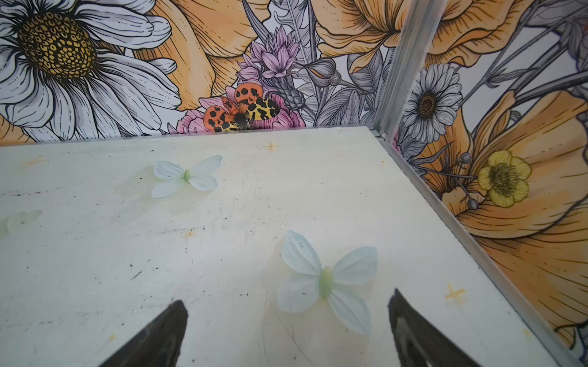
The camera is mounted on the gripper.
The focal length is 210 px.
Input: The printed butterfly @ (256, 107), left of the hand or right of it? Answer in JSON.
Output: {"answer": "left"}
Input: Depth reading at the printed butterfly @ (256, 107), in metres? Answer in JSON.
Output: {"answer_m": 0.415}
